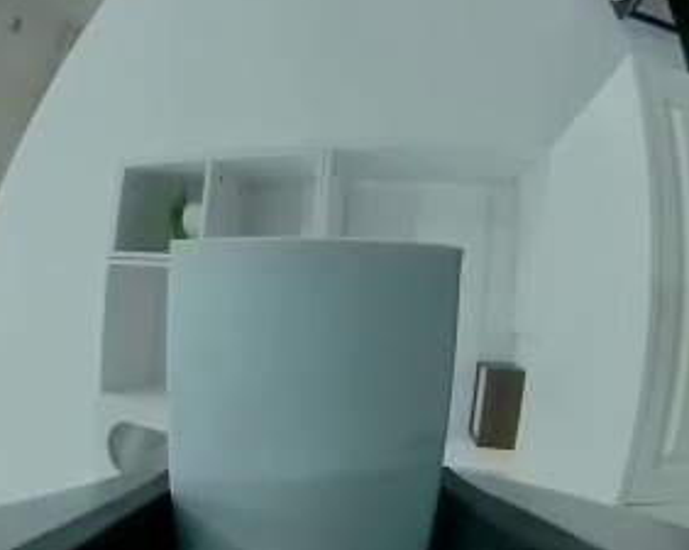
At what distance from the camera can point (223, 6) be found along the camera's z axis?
4.193 ft

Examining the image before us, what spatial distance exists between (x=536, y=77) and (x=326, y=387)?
1.331m

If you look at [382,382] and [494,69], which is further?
[494,69]

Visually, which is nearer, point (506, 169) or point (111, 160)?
point (506, 169)

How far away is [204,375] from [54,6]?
5.975 meters

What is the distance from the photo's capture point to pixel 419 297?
72 millimetres

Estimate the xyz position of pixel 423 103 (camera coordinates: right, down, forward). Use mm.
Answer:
(253, -532, 1100)

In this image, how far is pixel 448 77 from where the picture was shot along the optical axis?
3.601 feet

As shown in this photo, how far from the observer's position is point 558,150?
0.726 m

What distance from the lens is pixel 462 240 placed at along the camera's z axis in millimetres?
1027

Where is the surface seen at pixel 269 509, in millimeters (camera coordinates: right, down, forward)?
(-15, 49, 68)

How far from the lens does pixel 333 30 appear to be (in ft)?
3.871

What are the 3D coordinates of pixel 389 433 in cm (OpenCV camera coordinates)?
(0.9, 3.2, 7.0)

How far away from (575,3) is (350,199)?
1092mm

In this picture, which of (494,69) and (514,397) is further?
(494,69)

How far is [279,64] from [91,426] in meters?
1.538

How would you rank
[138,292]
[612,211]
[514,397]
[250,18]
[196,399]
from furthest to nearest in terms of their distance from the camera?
1. [250,18]
2. [138,292]
3. [514,397]
4. [612,211]
5. [196,399]

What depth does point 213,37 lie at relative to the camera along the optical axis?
1.263 metres

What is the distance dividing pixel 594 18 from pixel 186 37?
1.531 meters

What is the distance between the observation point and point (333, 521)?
0.068 meters

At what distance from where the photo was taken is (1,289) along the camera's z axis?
1.349 meters

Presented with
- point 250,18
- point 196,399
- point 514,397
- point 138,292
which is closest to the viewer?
point 196,399

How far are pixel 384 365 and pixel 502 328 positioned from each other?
100.4 cm
